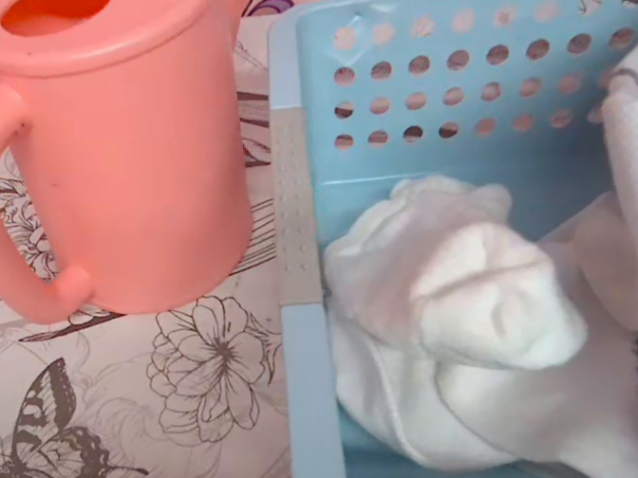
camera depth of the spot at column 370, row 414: 0.210 m
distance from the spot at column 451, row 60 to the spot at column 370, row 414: 0.145 m
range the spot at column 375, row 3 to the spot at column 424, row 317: 0.130 m
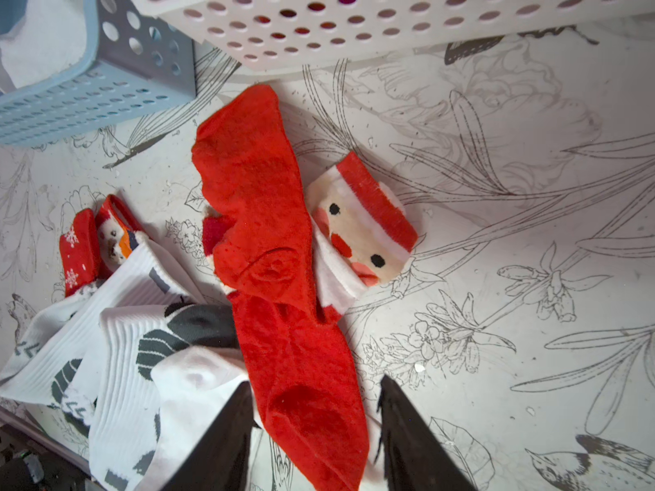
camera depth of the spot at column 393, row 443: 0.082 m
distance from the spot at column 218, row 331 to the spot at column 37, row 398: 0.212 m
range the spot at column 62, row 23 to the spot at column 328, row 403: 0.349 m
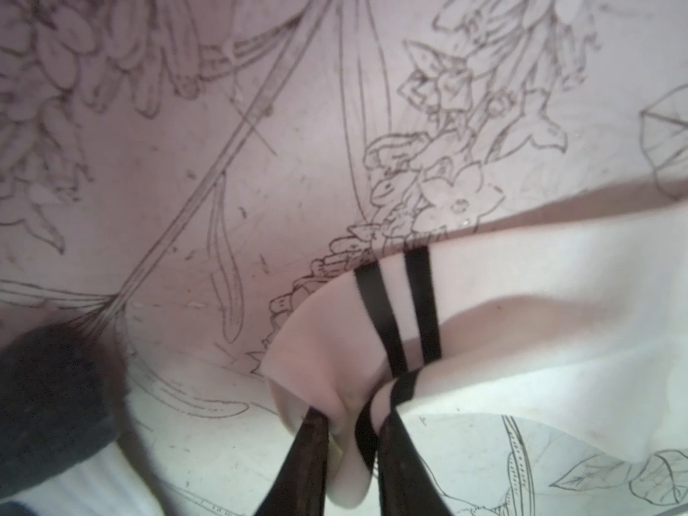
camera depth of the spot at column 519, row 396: 0.098 m
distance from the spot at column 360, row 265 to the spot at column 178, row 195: 0.048 m
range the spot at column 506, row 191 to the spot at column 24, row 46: 0.108 m
